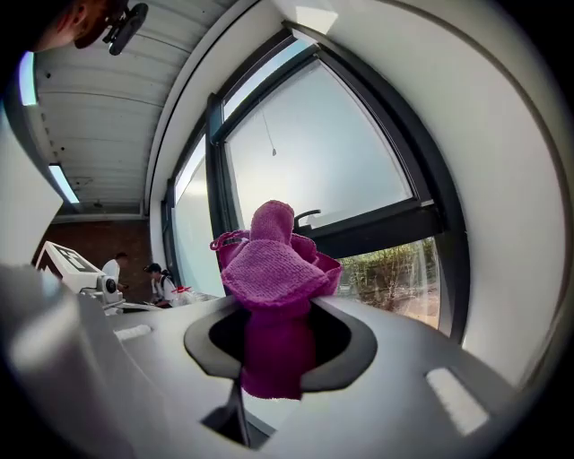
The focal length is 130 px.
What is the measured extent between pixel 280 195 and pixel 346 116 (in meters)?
0.411

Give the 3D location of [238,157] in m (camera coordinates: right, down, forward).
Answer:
(-0.290, -0.410, 0.747)

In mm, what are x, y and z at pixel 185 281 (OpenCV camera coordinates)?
(-1469, 824, 1619)

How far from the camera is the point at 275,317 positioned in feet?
0.203

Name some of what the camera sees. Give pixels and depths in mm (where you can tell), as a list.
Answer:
- cloth (274, 268): 71 mm
- window handle (311, 212)

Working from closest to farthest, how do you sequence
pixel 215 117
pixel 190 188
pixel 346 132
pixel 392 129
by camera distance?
pixel 392 129, pixel 346 132, pixel 215 117, pixel 190 188

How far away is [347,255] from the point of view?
39.4 centimetres

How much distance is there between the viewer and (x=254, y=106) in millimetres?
607

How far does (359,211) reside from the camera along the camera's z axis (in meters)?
0.400

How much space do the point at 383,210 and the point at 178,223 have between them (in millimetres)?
2275

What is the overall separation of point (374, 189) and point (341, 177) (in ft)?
0.384

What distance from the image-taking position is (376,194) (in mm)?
367

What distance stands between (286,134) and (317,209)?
373 millimetres

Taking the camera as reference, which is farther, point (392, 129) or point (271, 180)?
point (271, 180)

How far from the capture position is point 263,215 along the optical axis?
0.095 metres

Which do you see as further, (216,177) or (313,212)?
(216,177)

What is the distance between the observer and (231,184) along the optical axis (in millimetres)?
782

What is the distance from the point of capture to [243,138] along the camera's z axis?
71.5 centimetres
